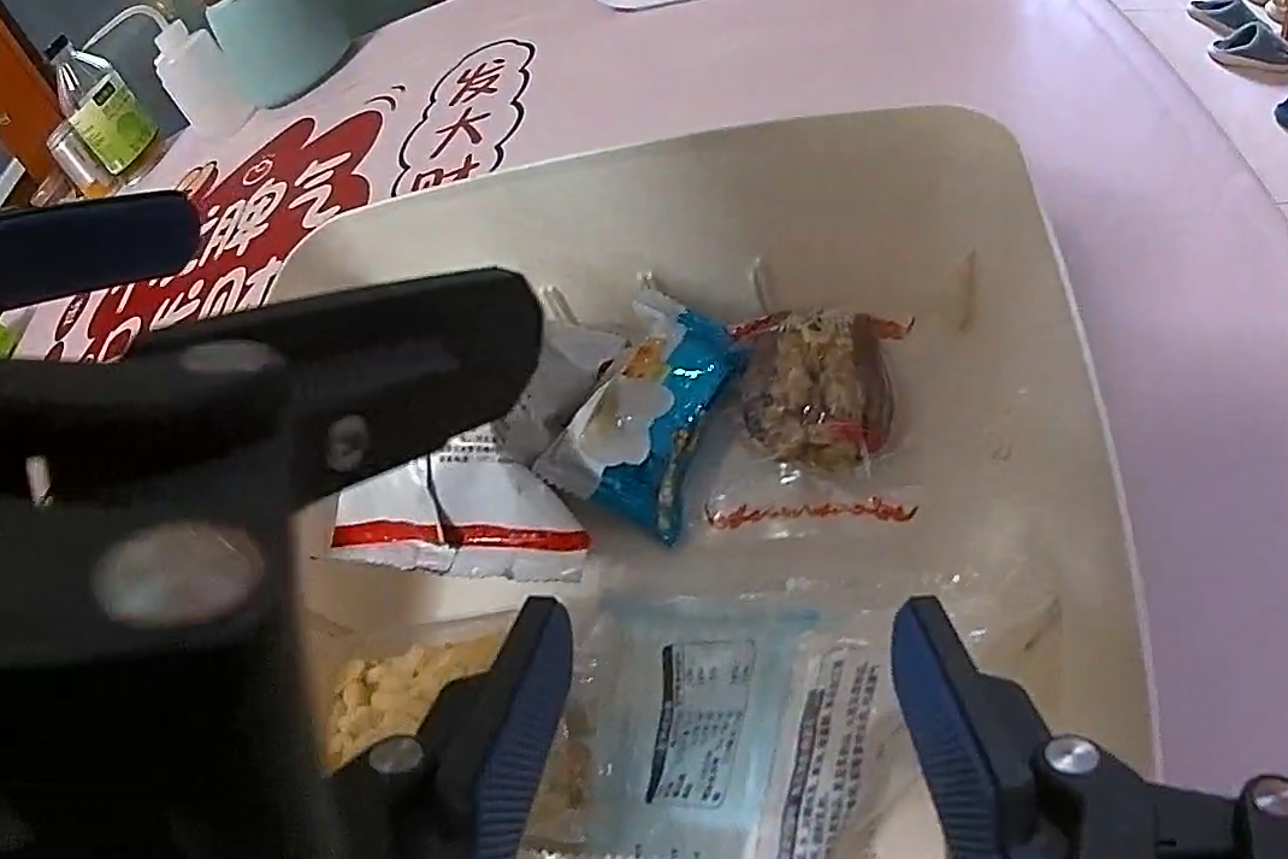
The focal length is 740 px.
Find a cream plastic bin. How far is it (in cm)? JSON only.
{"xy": [1067, 315], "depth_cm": 14.5}
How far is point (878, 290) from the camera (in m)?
0.241
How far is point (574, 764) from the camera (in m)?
0.180
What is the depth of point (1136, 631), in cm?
10.8
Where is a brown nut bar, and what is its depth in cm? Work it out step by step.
Position in the image: (820, 387)
Opposite edges: (802, 467), (823, 311)
Size in the image = √((823 - 802)² + (467 - 311)²) = 157 px
Physical size ≈ 4.8 cm
Distance from the camera = focal length · physical size / size in the image = 740 · 4.8 / 157 = 22.6 cm
